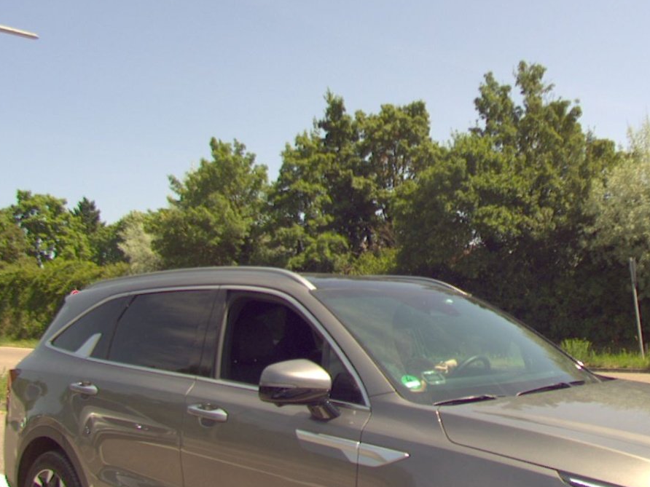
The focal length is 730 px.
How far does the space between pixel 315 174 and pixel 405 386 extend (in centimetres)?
2668

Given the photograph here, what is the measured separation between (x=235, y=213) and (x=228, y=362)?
27.1m

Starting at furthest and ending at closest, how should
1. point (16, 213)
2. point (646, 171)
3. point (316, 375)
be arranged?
point (16, 213) > point (646, 171) > point (316, 375)

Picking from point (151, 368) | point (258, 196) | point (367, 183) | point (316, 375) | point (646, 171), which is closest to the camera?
point (151, 368)

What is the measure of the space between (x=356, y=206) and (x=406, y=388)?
28347mm

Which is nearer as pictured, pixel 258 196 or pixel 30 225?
pixel 258 196

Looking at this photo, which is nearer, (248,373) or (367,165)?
(248,373)

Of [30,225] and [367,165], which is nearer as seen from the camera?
[367,165]

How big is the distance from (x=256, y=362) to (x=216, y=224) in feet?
87.9

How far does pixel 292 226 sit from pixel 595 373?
86.7ft

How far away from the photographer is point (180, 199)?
3234 cm

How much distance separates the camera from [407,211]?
2445cm

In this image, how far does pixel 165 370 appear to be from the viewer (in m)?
3.46

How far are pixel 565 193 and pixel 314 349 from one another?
2080cm

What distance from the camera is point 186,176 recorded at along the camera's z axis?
35917 millimetres

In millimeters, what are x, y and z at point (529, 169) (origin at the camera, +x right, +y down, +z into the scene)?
(6994, -2453, 24595)

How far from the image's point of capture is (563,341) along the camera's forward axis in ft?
12.1

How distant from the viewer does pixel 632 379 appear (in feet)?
9.59

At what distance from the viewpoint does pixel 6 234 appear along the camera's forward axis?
75.3 m

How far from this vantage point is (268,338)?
11.9 ft

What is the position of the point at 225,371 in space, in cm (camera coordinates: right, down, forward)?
(-43, 55, 323)

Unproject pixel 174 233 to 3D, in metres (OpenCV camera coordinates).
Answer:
(-6.08, -0.36, 30.52)

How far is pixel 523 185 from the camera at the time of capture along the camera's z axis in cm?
2382
